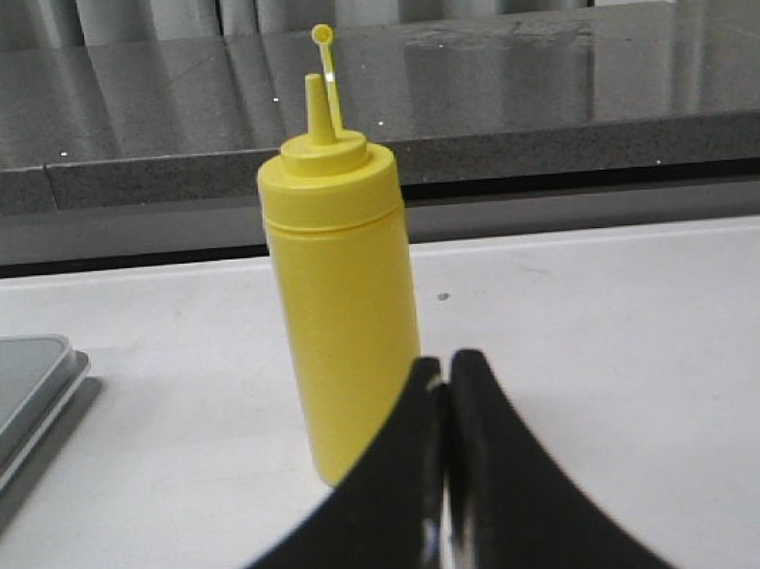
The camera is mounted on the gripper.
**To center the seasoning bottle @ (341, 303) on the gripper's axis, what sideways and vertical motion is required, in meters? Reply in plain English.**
To center the seasoning bottle @ (341, 303) on the tool axis, the gripper moves 0.050 m to the left and 0.071 m down.

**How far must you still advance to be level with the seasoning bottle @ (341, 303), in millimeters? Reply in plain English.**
The approach-axis offset between the TCP and the seasoning bottle @ (341, 303) is 172 mm.

